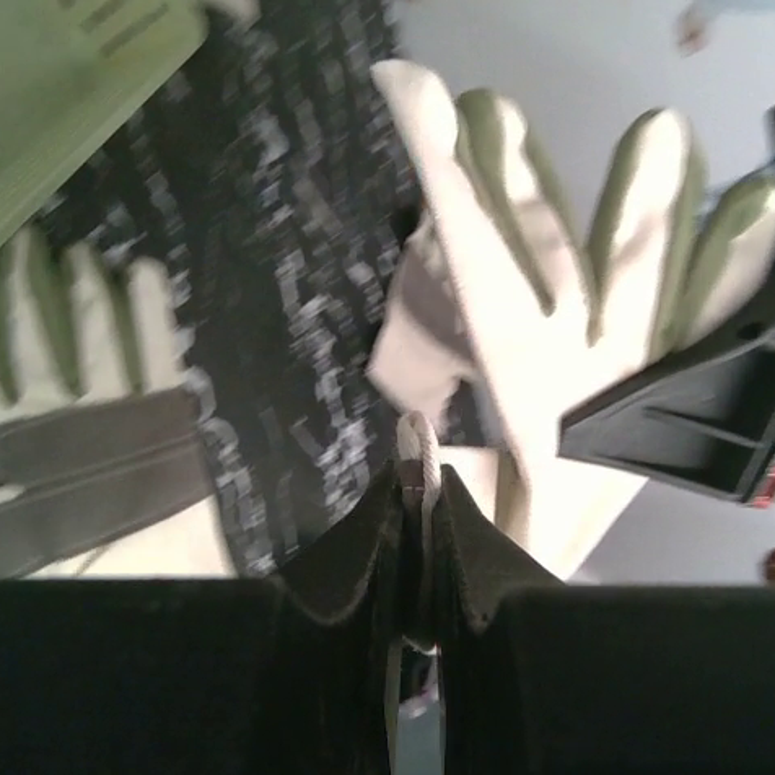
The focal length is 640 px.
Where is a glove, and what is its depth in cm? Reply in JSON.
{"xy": [64, 414], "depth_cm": 33.9}
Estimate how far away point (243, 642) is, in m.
0.032
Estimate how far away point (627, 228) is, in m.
0.219
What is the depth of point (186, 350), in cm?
42.2
